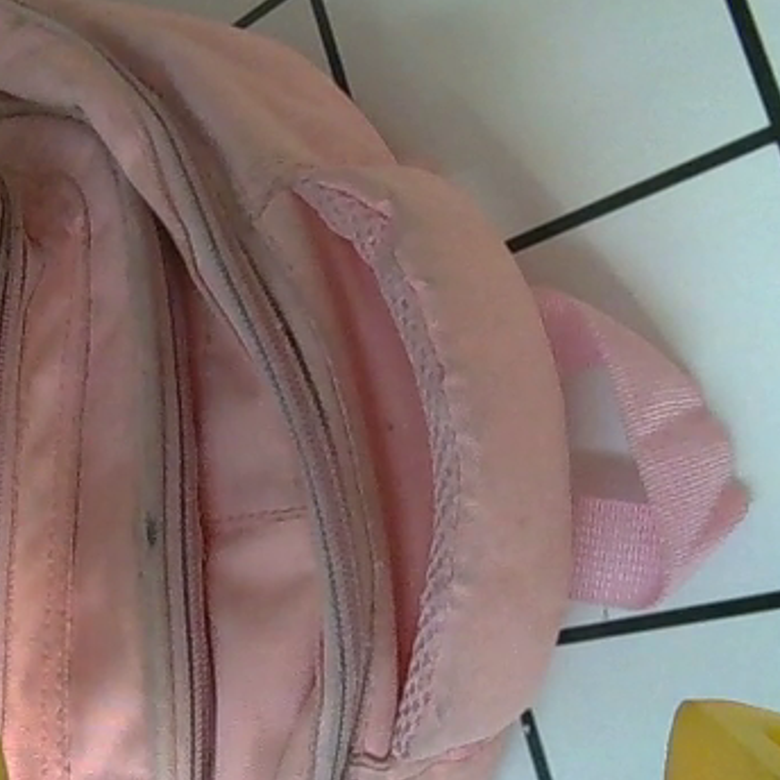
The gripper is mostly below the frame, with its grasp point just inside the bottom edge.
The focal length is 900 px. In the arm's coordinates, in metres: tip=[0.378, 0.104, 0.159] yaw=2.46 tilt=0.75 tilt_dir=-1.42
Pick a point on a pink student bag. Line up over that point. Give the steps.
Pink student bag: at (150, 443)
Spot straight below the gripper: (669, 574)
Gap right in the picture ≈ -0.100 m
Gap up in the picture ≈ 0.032 m
Picture right, in the arm's axes = (cos(yaw), sin(yaw)) = (cos(2.46), sin(2.46)) = (-0.777, 0.630)
Picture up, in the arm's axes = (-sin(yaw), cos(yaw)) = (-0.630, -0.777)
Move = gap right · picture right + gap up · picture up = -0.100 · (-0.777, 0.630) + 0.032 · (-0.630, -0.777) = (0.058, -0.088) m
Goal = tip + move = (0.378, 0.104) + (0.058, -0.088) = (0.436, 0.016) m
Length of the move = √(0.058² + (-0.088)²) = 0.105 m
Already lined up (within 0.02 m)? 0.105 ≥ 0.02, so no
